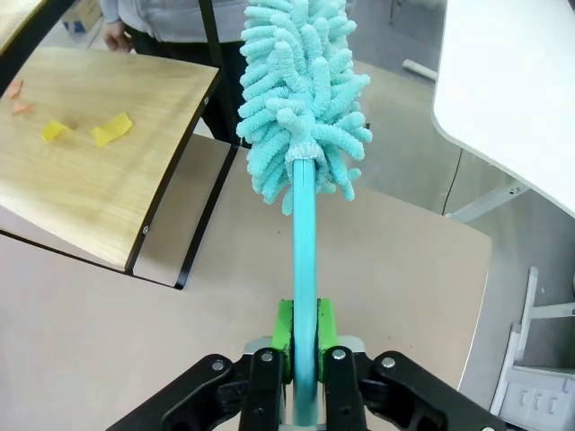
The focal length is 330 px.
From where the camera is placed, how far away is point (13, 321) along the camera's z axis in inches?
13.80

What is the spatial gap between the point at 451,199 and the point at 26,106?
156.2 cm

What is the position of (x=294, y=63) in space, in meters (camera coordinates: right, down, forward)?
(0.004, -0.074, 0.138)

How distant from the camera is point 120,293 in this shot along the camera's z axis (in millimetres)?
376

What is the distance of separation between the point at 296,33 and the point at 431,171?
1465mm

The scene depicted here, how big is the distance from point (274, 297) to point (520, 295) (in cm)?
154.5

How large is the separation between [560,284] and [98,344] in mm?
2072

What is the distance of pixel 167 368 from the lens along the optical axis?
0.355m

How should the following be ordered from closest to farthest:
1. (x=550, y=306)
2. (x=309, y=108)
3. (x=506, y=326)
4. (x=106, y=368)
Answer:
1. (x=309, y=108)
2. (x=106, y=368)
3. (x=550, y=306)
4. (x=506, y=326)

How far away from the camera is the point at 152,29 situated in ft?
1.454

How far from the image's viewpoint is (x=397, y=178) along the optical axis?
1.406m

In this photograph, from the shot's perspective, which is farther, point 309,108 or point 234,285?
point 234,285

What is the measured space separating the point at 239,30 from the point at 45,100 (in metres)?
0.334

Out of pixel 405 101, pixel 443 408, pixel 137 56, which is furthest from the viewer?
pixel 405 101

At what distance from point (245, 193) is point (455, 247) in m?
0.301

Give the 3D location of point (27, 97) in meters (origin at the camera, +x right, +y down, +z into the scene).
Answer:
(-0.298, -0.145, 0.266)

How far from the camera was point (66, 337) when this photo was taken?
35.4cm

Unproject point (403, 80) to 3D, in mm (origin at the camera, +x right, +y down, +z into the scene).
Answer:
(634, -770, 1556)

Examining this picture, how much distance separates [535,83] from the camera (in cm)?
53.2

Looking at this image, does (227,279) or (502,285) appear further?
(502,285)

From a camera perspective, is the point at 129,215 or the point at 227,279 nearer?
the point at 129,215

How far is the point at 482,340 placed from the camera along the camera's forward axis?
1.247m

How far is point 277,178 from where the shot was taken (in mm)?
152
